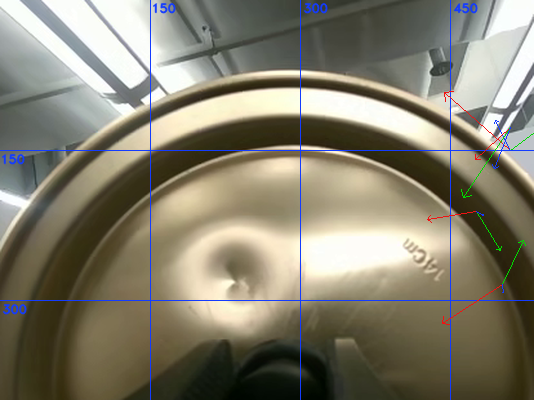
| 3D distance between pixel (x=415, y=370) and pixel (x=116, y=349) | 89mm |
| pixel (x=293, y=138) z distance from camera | 158mm |
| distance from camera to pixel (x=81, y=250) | 158mm |
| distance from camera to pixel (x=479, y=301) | 142mm |
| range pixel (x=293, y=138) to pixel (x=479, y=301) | 75mm |
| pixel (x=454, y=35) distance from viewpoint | 2471mm |
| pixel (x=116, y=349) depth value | 154mm |
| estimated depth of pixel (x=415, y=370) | 140mm |
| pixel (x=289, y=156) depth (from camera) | 159mm |
